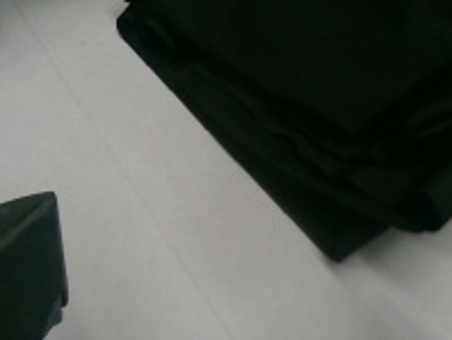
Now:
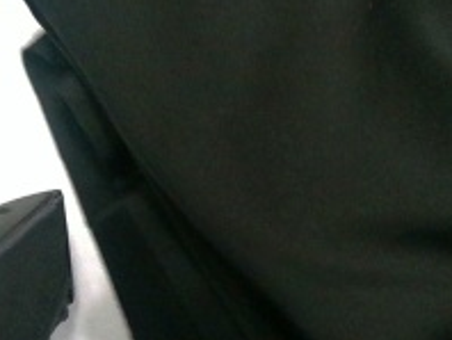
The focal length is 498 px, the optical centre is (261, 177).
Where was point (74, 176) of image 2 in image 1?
[161, 77]
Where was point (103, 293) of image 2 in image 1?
[189, 121]
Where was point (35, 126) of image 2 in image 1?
[134, 63]
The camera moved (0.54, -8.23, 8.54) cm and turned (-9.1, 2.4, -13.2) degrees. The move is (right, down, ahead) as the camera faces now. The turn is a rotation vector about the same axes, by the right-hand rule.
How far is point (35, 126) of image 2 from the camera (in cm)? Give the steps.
Match in image 1: (134, 63)
Lens distortion: small
Corrected for the turn = (134, 63) rotated by (9.1, -2.4, 13.2) degrees = (145, -56)
Disparity in y = -56 - 126 = -182 px
Pixels from centre = -56 - 177 = -233 px
Depth = (focal length * move down - pixels from centre * move ahead) / disparity = (498 * (-8.23) - (-233) * 8.54) / (-182) = (-4098.54 - (-1989.82)) / (-182) = -2108.72 / (-182) = 11.6 cm
